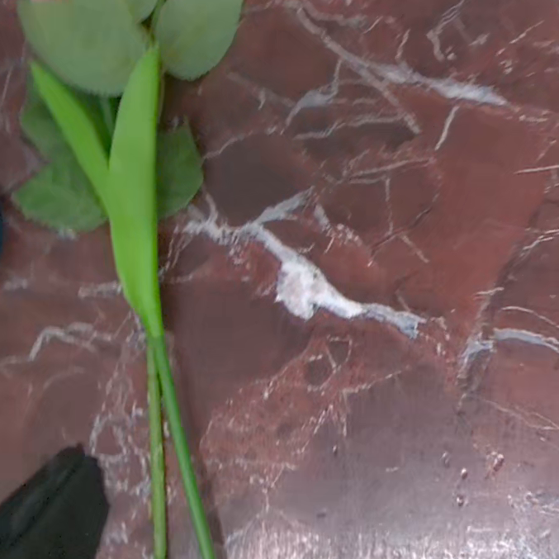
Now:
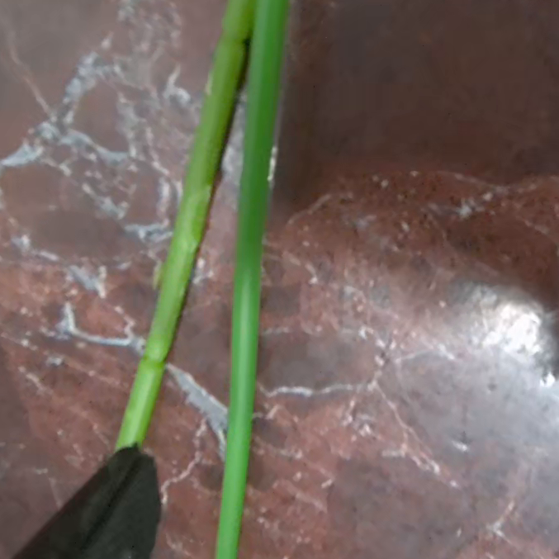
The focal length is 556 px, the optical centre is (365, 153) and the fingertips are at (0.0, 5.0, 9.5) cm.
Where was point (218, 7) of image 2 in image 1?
[144, 369]
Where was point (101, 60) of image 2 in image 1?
[103, 416]
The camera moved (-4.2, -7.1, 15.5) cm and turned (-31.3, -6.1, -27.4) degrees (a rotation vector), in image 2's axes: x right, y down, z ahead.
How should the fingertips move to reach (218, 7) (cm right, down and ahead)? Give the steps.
In image 1: (144, 369)
Lens distortion: small, but non-square pixels can throw off triangulation
Estimated depth ~ 9.4 cm
Right of the camera ~ -2.5 cm
Down from the camera ~ -2.3 cm
From the fingertips = (right, down, depth) - fingertips = (-2.5, -2.3, 9.4) - (0.0, 5.0, 9.5) = (-2.5, -7.3, -0.1) cm
Is that point where the fingertips would close? no
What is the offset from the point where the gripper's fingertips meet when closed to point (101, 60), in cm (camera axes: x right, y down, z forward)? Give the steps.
In image 1: (103, 416)
Lens distortion: small, but non-square pixels can throw off triangulation
Estimated depth ~ 10.1 cm
Right of the camera = (x - centre x) * depth / focal length = (101 - 365) * 10.1 / 556 = -4.8 cm
Down from the camera = (y - centre y) * depth / focal length = (60 - 153) * 10.1 / 556 = -1.7 cm
From the fingertips = (right, down, depth) - fingertips = (-4.8, -1.7, 10.1) - (0.0, 5.0, 9.5) = (-4.8, -6.7, 0.6) cm
Is that point where the fingertips would close? no
